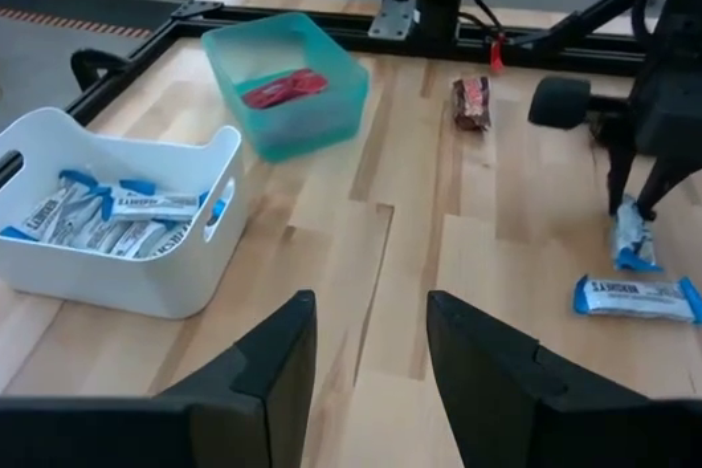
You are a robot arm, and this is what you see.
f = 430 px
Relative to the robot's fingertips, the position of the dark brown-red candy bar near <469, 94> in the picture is higher.
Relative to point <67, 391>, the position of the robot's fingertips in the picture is higher.
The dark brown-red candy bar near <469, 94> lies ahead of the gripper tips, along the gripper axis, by 39.2cm.
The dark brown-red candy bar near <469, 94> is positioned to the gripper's right.
